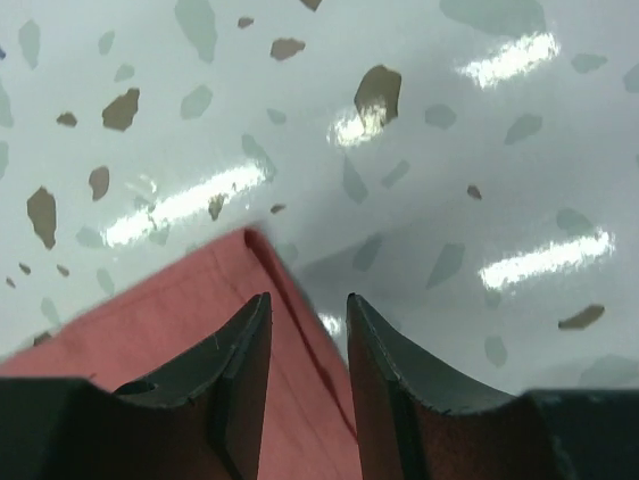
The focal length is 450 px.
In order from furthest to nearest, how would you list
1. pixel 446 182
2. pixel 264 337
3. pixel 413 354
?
1. pixel 446 182
2. pixel 264 337
3. pixel 413 354

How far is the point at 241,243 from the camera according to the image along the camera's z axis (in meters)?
0.161

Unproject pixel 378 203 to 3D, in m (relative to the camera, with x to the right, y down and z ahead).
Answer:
(0.019, -0.012, 0.148)

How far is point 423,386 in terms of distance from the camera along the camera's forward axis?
0.074 meters

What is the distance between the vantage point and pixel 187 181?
0.524 feet

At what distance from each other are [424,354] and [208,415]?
0.049m

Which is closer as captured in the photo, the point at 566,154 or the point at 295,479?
the point at 566,154

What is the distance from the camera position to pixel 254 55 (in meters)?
0.143

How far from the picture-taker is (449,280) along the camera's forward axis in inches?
5.86

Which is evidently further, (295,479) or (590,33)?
(295,479)

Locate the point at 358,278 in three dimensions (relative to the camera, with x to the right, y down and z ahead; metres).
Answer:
(0.014, 0.013, 0.156)

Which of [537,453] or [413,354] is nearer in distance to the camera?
[537,453]

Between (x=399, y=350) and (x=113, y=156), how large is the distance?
0.128 meters

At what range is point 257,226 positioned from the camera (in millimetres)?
158

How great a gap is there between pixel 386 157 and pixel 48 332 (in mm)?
163

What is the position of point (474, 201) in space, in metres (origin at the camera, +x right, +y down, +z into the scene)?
(0.049, -0.012, 0.141)

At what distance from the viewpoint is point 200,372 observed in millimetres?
82

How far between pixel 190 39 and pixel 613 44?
125 mm

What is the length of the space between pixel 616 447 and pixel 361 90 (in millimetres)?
125

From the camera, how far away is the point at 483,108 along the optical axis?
134 millimetres

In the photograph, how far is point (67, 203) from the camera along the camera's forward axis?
173 mm

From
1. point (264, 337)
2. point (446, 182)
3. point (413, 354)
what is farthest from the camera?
point (446, 182)
